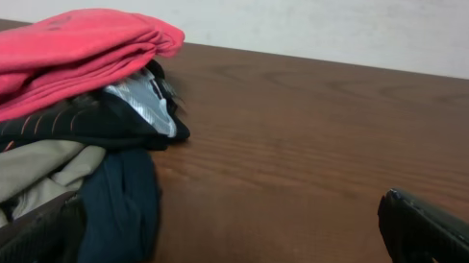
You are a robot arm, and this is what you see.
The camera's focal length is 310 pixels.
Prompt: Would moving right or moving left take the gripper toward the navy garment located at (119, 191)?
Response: left

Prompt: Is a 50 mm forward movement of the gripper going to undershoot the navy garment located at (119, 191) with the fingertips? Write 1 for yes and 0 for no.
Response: 1

